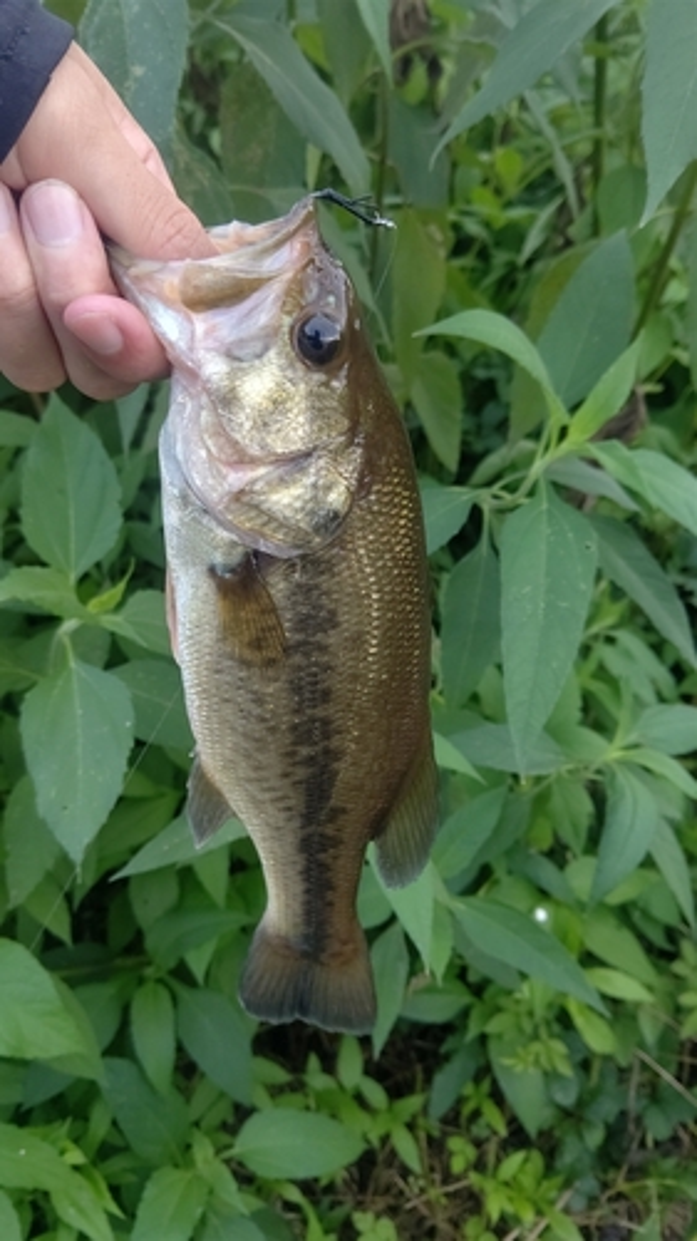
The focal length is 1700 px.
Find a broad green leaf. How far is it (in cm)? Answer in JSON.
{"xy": [541, 609], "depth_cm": 60.0}
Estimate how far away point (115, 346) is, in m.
0.514
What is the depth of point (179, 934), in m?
0.767
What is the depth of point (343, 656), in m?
0.552
